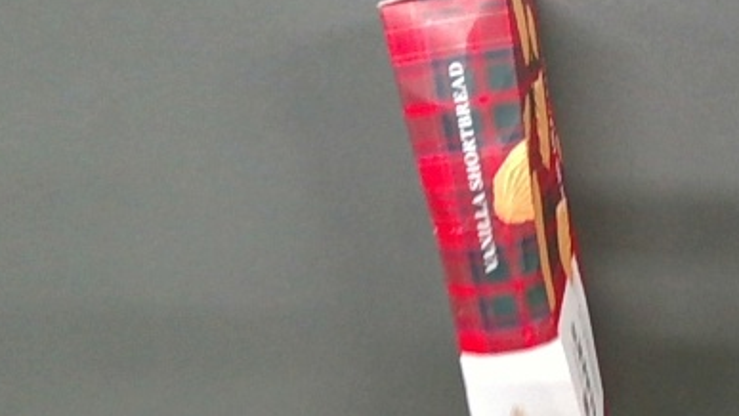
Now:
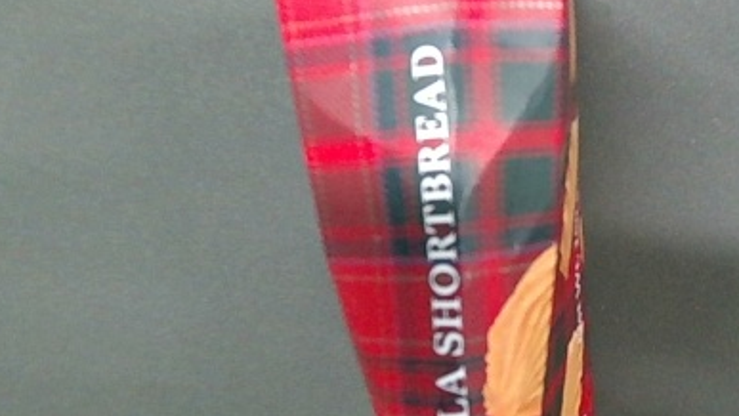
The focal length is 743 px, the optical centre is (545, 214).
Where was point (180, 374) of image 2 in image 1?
[324, 245]
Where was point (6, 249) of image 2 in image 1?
[218, 176]
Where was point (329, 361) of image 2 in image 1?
[412, 231]
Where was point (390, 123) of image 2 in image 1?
[451, 92]
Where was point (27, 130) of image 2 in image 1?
[225, 105]
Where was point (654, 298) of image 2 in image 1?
[604, 179]
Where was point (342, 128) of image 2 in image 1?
[431, 95]
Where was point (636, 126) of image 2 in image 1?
[585, 75]
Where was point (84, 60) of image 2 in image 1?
[256, 60]
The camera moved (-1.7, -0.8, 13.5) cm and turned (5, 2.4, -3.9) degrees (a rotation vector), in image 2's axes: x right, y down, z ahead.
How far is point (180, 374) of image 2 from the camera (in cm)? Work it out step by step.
Match in image 1: (324, 245)
Lens distortion: small
Without the rotation = (324, 245) rotated by (-5, -2.4, 3.9) degrees = (284, 295)
Disparity in x = 284 - 180 = 104 px
Pixels from centre = 284 - 545 = -261 px
Depth = (focal length × move right - pixels from centre × move ahead) / disparity = (743 × (-1.7) - (-261) × 13.5) / 104 = (-1263.1 - (-3523.5)) / 104 = 2260.4 / 104 = 21.7 cm
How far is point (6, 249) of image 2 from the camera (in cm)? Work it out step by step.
Match in image 1: (218, 176)
Lens distortion: small
Without the rotation = (218, 176) rotated by (-5, -2.4, 3.9) degrees = (182, 217)
Disparity in x = 182 - 6 = 176 px
Pixels from centre = 182 - 545 = -363 px
Depth = (focal length × move right - pixels from centre × move ahead) / disparity = (743 × (-1.7) - (-363) × 13.5) / 176 = (-1263.1 - (-4900.5)) / 176 = 3637.4 / 176 = 20.7 cm
